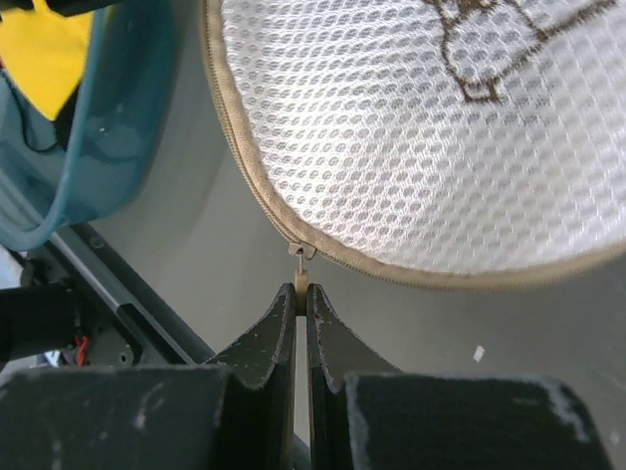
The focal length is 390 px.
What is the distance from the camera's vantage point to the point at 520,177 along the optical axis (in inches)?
4.63

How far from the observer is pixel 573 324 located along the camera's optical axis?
17.3cm

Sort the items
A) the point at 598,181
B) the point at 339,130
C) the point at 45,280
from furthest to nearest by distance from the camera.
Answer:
the point at 45,280, the point at 339,130, the point at 598,181

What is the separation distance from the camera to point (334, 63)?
13.1cm

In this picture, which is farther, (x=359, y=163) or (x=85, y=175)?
(x=85, y=175)

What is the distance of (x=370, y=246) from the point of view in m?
0.133

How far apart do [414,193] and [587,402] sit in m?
0.132

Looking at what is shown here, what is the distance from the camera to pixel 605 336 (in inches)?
6.57

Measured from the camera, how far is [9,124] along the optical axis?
0.447 meters

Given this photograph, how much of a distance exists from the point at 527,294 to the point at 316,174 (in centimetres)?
12.0

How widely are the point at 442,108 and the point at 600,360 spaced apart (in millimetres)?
136

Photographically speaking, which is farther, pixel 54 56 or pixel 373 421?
pixel 54 56

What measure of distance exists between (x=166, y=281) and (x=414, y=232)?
243 mm

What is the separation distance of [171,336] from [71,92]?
8.25 inches

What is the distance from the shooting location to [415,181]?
128 mm

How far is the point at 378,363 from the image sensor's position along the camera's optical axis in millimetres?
77

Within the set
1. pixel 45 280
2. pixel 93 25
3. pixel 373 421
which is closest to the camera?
pixel 373 421

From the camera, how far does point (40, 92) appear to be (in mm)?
312

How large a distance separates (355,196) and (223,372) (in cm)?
10.5

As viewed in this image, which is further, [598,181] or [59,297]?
[59,297]

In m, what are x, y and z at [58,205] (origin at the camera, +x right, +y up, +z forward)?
(-0.166, 0.019, 0.252)

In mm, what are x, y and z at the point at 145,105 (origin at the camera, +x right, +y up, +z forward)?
(-130, 101, 303)

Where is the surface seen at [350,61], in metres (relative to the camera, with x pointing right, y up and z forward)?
(0.013, 0.058, 0.130)
